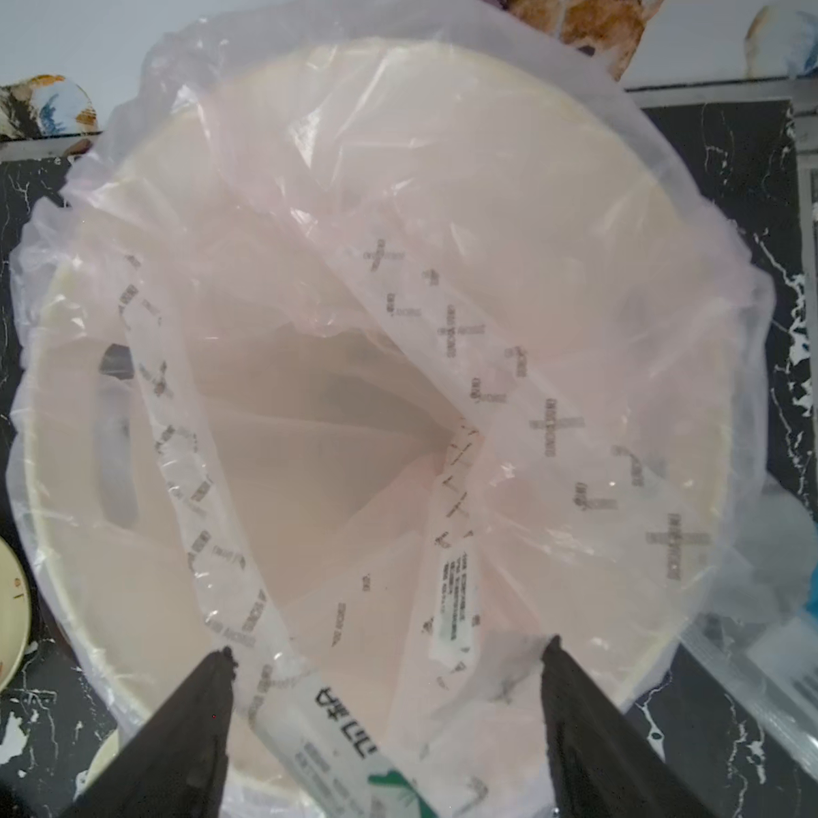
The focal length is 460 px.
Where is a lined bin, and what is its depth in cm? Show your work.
Position in the image: (695, 396)
Endpoints: (13, 409), (765, 409)
Span in the image = 765 − 13 = 752 px
True span ≈ 19.9 cm
Depth = focal length × true span / span in the image = 460 × 19.9 / 752 = 12.2 cm
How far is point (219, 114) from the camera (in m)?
0.134
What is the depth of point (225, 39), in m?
0.133
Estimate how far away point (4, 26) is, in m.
0.343
